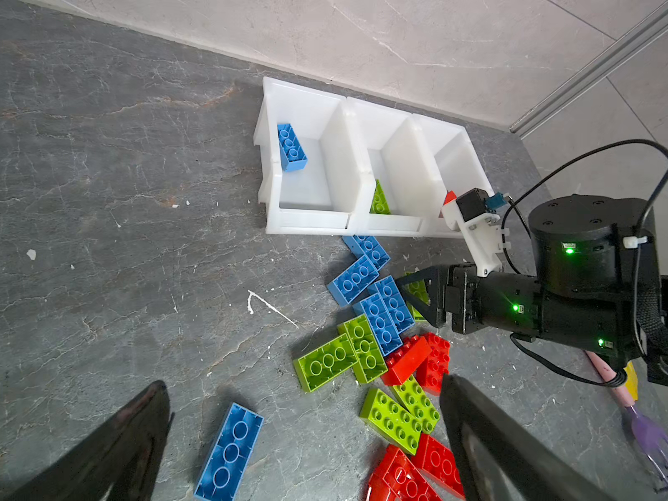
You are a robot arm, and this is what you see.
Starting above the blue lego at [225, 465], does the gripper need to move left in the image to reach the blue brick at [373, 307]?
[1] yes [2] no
2
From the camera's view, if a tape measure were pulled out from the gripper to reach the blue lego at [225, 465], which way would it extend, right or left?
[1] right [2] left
2
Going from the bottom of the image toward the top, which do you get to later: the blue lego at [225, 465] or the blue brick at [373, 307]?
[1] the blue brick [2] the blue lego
1
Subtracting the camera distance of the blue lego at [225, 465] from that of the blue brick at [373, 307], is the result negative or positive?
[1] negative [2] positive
2
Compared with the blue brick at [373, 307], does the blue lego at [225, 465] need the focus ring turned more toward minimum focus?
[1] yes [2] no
1
